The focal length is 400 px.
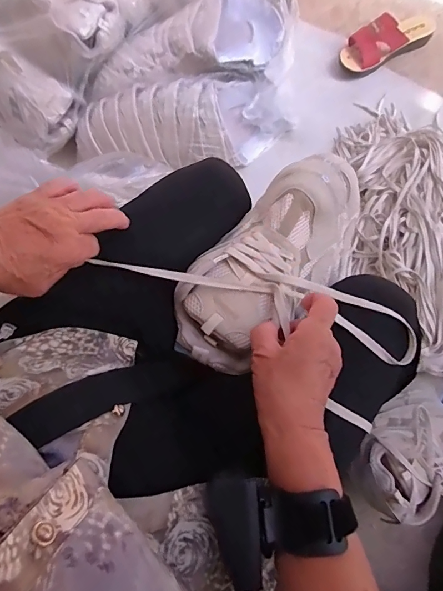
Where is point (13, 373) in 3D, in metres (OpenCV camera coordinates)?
(-0.157, 0.059, 0.300)

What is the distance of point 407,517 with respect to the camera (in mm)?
554

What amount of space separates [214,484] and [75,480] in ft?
0.344

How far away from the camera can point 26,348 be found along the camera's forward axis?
12.74 inches

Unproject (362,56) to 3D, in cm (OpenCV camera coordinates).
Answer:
(31.6, -53.4, 88.7)

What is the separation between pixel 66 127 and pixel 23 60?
0.151 meters

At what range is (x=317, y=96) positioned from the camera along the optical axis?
90.6cm

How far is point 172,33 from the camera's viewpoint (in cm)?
80.3

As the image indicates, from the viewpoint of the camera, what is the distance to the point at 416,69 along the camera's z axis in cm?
91.9

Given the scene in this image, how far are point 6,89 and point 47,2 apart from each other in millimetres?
182

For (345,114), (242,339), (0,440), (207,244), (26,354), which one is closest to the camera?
(0,440)

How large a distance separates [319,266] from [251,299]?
0.283 ft

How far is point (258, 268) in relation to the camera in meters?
0.382

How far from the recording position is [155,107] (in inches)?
30.19

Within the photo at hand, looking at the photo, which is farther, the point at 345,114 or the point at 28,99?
the point at 345,114

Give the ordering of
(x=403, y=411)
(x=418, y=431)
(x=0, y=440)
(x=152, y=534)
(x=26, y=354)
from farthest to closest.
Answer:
(x=403, y=411) → (x=418, y=431) → (x=26, y=354) → (x=152, y=534) → (x=0, y=440)

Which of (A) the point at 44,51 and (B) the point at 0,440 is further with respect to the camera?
(A) the point at 44,51

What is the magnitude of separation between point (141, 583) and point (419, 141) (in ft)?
2.776

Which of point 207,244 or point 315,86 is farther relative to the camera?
point 315,86

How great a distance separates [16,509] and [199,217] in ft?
1.041

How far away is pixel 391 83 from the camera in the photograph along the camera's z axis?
89.6 centimetres

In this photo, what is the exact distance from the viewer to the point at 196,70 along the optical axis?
2.516ft

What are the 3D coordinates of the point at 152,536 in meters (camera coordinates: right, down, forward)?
(-0.044, 0.155, 0.255)
